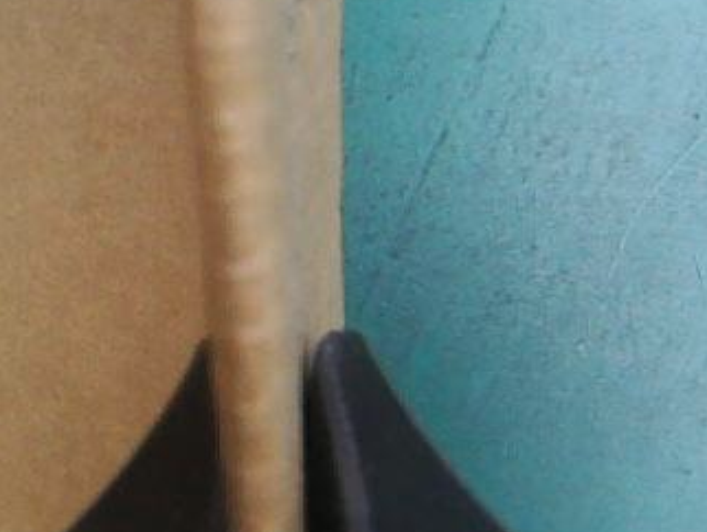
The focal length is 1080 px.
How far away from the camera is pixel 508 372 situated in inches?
15.32

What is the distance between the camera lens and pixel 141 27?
16.3 cm

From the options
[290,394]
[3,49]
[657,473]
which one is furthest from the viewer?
[657,473]

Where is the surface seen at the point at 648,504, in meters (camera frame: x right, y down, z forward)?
(0.094, 0.075, 0.373)

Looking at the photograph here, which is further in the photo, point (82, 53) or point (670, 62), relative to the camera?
point (670, 62)

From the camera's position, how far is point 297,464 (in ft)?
0.317

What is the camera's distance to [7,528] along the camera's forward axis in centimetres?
19.5

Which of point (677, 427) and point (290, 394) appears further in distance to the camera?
point (677, 427)

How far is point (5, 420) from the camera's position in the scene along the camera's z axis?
0.188 metres

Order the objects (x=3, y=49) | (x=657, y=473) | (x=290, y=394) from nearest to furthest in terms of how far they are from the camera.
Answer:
(x=290, y=394)
(x=3, y=49)
(x=657, y=473)

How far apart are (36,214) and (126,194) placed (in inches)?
0.62

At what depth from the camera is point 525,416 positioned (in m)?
0.386

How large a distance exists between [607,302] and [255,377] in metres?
0.314

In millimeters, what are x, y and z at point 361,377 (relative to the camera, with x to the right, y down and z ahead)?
(1, 11, 109)

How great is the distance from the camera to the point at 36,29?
0.538ft

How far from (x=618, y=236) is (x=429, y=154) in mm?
73

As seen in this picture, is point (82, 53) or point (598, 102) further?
point (598, 102)

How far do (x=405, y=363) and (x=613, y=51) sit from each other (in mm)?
139

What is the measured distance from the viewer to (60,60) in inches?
6.53

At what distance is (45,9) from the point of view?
0.162 metres

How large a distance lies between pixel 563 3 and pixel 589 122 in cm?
4.9

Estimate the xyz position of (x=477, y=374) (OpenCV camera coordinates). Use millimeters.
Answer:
(43, 37, 391)

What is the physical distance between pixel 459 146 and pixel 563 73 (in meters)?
0.047
